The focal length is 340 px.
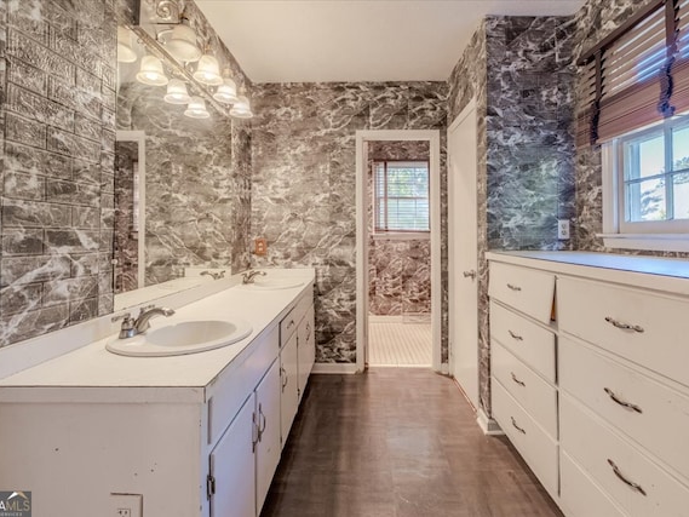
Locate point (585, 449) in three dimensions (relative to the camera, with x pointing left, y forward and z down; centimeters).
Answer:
(-84, 119, 67)

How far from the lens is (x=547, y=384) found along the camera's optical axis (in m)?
1.41

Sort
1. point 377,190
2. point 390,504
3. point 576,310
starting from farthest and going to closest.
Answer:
point 377,190
point 390,504
point 576,310

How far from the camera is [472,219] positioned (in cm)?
229

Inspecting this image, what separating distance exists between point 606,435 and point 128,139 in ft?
6.69

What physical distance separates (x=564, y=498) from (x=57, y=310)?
192 centimetres

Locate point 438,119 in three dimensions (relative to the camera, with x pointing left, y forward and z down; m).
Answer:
(-0.80, 2.88, -1.18)

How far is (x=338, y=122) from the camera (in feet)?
9.50

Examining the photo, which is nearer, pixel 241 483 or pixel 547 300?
pixel 241 483

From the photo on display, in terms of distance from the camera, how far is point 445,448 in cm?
188

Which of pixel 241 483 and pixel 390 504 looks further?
pixel 390 504

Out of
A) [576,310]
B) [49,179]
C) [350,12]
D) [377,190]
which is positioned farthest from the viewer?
[377,190]

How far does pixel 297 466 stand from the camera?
173 centimetres

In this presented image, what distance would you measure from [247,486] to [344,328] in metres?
1.85

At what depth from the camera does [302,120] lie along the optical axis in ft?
9.50

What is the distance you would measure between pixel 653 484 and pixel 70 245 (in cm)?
184

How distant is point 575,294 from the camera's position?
1232 mm

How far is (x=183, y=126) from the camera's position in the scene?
71.9 inches

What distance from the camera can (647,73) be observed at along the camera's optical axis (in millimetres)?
1526

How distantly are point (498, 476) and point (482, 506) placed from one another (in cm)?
24

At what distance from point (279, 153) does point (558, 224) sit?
2.16 metres

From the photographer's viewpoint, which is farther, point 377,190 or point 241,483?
point 377,190

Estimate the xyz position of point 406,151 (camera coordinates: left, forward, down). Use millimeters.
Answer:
(-857, 4716, -1484)
